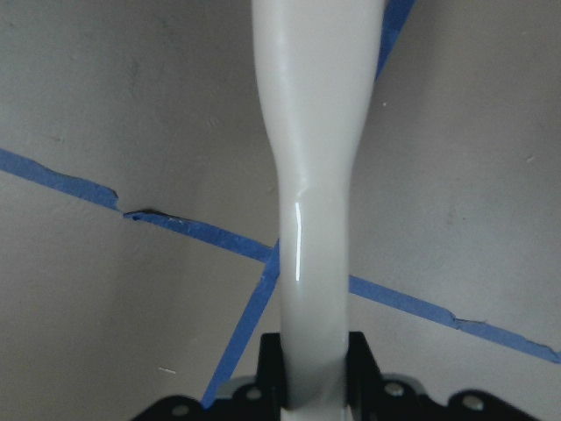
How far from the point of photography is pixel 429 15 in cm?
16.9

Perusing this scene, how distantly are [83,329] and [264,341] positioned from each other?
0.125 metres

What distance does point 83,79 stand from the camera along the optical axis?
0.566 feet

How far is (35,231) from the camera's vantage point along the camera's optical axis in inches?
7.74

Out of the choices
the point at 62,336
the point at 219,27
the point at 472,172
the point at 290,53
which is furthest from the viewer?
the point at 62,336

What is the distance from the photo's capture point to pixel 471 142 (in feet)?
0.635

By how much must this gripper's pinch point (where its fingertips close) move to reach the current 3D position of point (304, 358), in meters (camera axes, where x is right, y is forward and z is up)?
(-0.005, -0.029, 0.011)

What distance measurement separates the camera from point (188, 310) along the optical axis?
8.64 inches

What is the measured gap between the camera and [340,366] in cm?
13.6

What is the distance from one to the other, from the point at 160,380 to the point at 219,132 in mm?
150

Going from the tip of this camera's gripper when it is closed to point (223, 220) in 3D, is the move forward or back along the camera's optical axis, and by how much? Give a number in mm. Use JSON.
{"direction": "forward", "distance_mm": 41}

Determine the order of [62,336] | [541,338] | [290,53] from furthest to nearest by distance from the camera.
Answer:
1. [541,338]
2. [62,336]
3. [290,53]

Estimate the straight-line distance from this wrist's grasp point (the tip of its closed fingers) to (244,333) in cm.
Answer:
7.6

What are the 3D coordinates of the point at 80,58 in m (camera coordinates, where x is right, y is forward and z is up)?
(-0.086, 0.169, 0.063)

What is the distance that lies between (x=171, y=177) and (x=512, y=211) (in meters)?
0.173

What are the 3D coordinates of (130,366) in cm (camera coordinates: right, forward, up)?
(-8.9, 23.1, -9.0)

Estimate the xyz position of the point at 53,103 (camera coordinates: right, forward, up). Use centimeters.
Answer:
(-10.1, 17.5, 4.6)

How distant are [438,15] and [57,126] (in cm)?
17.2

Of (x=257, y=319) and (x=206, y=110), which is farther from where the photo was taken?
(x=257, y=319)

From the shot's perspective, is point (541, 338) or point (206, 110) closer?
point (206, 110)

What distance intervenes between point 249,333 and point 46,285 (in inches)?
4.29

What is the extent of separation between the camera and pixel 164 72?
0.570 feet

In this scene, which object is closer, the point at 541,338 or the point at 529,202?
the point at 529,202

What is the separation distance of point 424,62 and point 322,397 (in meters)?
0.142

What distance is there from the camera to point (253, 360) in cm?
23.5

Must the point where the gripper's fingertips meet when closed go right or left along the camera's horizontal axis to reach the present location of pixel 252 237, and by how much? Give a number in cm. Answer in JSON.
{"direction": "left", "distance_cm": 2.8}

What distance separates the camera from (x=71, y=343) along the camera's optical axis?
0.729 feet
